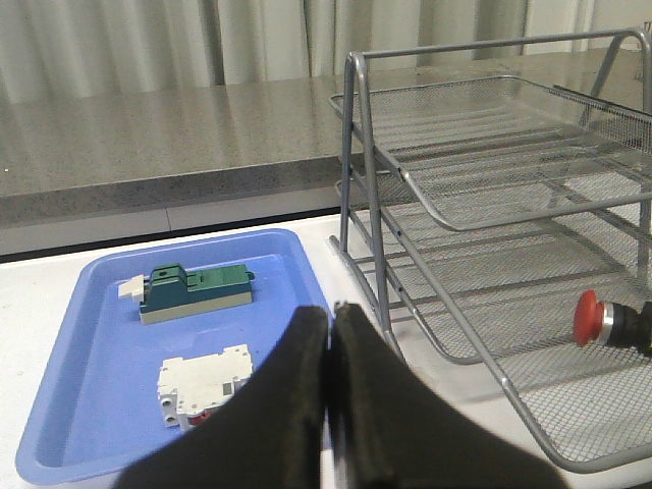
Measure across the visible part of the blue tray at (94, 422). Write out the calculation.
Physical size ≈ 36.5 cm
Opposite edges: (19, 447), (275, 229)
Size in pixels = √((275 - 19)² + (447 - 229)²) = 336 px
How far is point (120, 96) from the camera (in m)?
1.195
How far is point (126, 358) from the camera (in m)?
0.493
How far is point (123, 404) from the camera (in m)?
0.439
